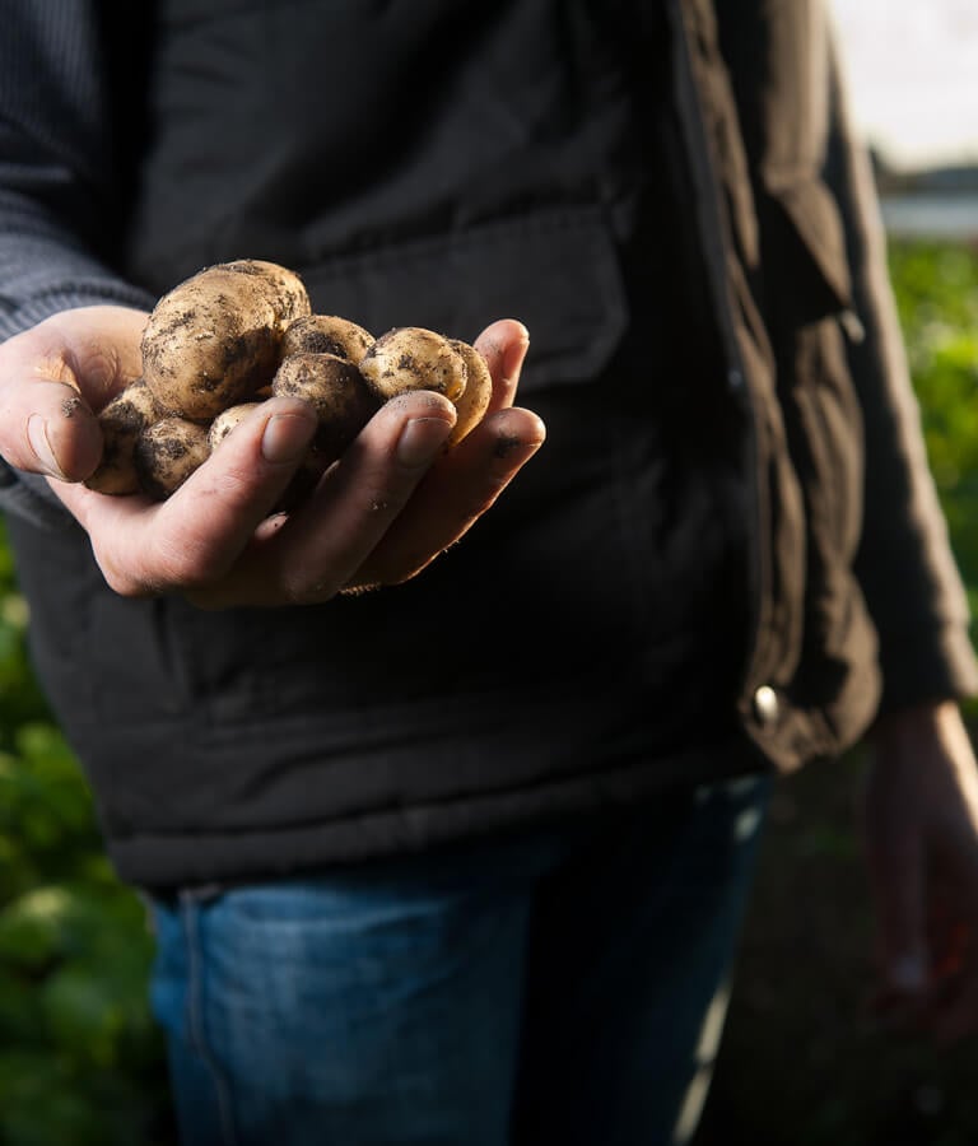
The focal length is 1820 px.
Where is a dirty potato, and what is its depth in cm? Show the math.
Location: (215, 339)
Endpoints: (157, 404), (287, 273)
Span in pixels = √((287 − 157)² + (404 − 273)²) = 185 px
Actual span ≈ 5.6 cm
Depth = focal length × actual span / span in pixels = 1820 × 5.6 / 185 = 55.1 cm
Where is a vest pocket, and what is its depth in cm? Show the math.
Location: (493, 288)
Endpoints: (302, 275), (623, 296)
Span in pixels = √((623 − 302)² + (296 − 275)²) = 322 px
Actual span ≈ 12.0 cm
Depth = focal length × actual span / span in pixels = 1820 × 12.0 / 322 = 67.8 cm
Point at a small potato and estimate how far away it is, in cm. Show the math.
Location: (122, 438)
Endpoints: (107, 493), (139, 378)
Span in pixels = √((139 − 107)² + (493 − 378)²) = 119 px
Actual span ≈ 3.6 cm
Depth = focal length × actual span / span in pixels = 1820 × 3.6 / 119 = 55.1 cm
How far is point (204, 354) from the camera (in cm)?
55.1
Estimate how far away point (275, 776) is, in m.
0.71
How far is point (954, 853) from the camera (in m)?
0.91
